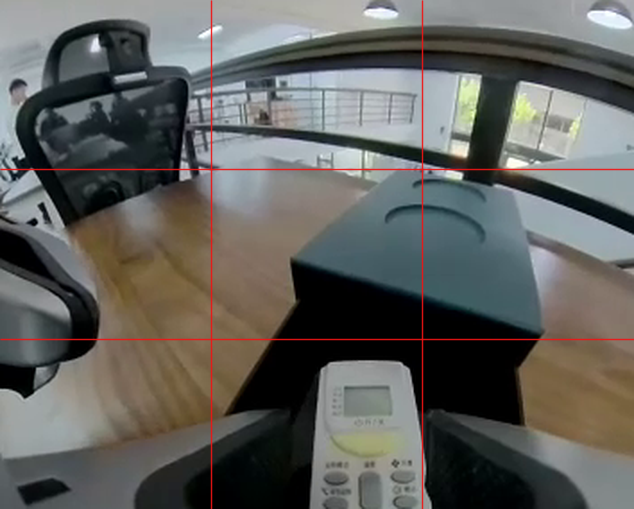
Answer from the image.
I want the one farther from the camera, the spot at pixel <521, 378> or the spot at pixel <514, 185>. the spot at pixel <514, 185>
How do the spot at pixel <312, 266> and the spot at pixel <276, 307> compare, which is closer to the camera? the spot at pixel <312, 266>
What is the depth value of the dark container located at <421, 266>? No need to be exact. 15 cm
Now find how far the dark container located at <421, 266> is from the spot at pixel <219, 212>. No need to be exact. 34 cm
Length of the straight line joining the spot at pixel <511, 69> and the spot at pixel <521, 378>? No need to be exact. 43 cm
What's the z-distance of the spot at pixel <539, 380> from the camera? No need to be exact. 14 cm
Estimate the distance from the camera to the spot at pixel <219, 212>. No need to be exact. 41 cm
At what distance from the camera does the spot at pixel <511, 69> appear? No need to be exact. 31 cm
